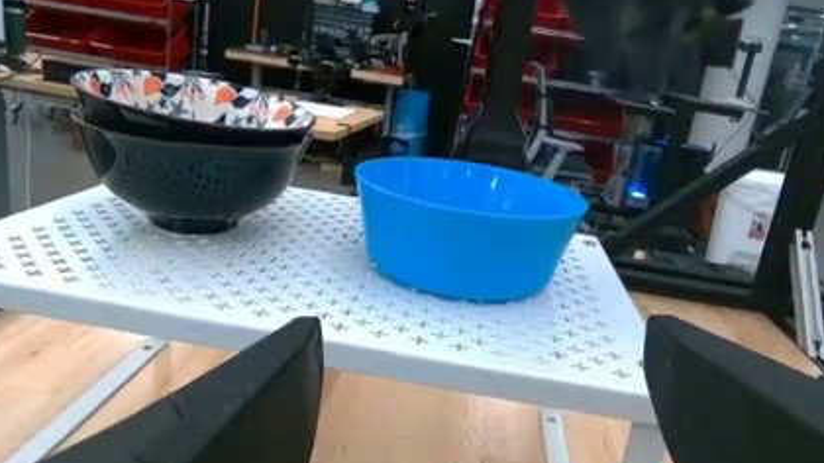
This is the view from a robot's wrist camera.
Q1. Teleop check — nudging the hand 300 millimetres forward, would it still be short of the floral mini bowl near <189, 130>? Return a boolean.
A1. false

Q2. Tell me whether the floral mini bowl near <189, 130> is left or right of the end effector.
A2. left

